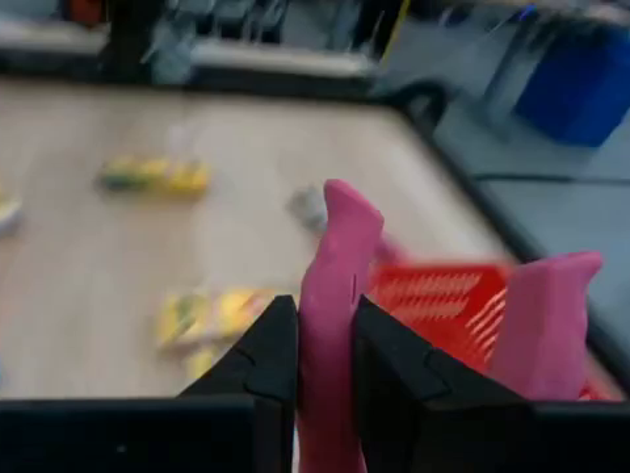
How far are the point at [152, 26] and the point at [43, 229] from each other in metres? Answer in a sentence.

I'd say 0.288 m.

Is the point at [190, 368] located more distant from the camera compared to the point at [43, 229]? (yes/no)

No

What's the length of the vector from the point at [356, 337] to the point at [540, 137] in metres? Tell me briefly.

3.411 m or so.

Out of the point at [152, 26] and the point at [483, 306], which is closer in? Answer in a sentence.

Pretty sure it's the point at [483, 306].

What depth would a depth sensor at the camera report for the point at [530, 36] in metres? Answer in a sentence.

I'd estimate 2.605 m.

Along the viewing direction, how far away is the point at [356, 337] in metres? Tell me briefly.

Roughly 0.088 m from the viewpoint.

